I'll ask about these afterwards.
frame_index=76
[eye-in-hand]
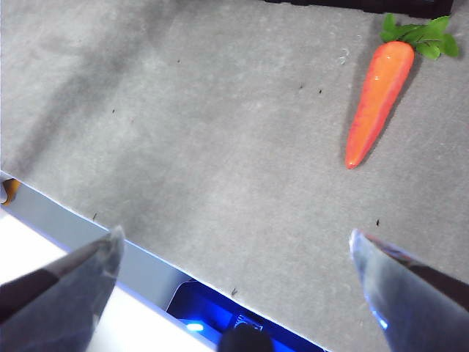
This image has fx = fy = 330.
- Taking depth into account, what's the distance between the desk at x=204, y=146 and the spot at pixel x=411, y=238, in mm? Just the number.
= 250
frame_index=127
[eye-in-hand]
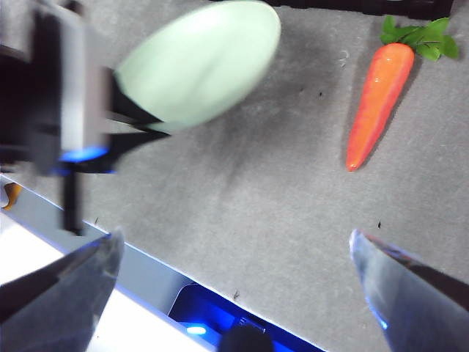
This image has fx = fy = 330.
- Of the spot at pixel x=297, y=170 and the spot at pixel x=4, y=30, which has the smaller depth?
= spot at pixel x=297, y=170
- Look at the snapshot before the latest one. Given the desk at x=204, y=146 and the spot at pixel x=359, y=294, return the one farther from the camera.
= desk at x=204, y=146
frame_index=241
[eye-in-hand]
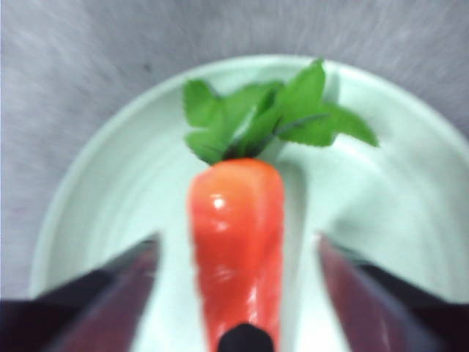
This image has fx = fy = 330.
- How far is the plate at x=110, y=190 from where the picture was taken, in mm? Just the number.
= 177
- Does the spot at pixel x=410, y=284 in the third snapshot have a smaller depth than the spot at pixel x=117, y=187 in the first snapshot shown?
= Yes
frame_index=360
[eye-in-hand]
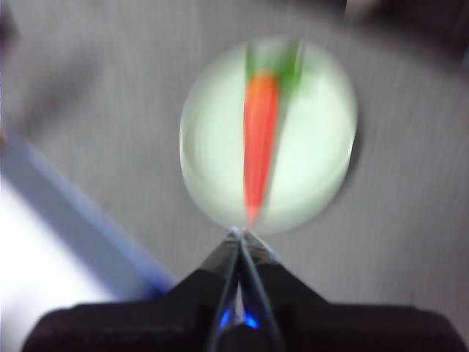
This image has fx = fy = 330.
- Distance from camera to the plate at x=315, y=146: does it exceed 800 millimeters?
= No
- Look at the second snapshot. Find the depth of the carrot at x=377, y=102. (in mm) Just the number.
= 336
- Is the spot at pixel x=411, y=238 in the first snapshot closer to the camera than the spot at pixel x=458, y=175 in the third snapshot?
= No
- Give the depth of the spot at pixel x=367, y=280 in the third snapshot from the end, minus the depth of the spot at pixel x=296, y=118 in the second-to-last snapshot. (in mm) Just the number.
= -25
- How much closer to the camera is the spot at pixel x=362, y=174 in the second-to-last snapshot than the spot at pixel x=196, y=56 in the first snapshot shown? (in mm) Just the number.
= 317
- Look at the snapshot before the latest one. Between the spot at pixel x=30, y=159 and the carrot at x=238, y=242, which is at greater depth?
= spot at pixel x=30, y=159
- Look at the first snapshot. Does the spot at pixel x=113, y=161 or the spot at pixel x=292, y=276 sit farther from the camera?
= spot at pixel x=113, y=161
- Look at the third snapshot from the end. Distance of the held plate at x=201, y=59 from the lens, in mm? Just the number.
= 370
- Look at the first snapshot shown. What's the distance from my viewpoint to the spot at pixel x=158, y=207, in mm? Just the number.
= 412
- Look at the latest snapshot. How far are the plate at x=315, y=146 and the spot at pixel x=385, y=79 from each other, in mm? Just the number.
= 121
